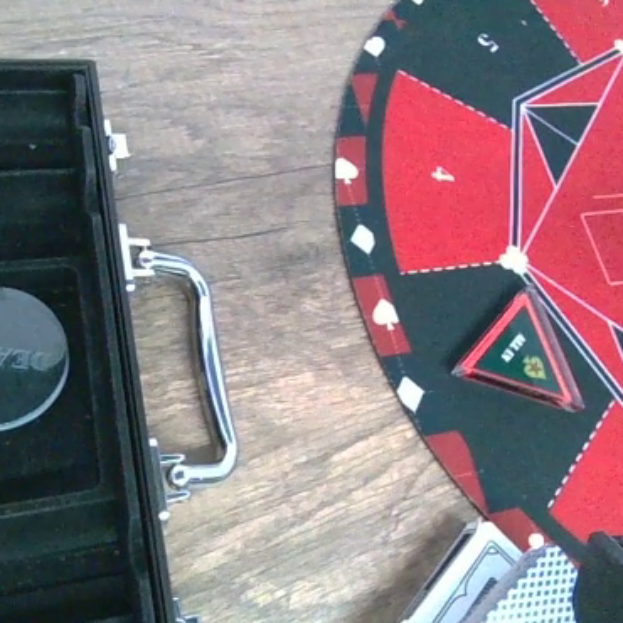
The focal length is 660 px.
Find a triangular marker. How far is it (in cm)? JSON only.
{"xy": [517, 357], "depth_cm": 33.5}
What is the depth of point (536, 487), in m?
0.318
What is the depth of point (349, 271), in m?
0.335
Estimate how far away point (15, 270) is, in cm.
27.3
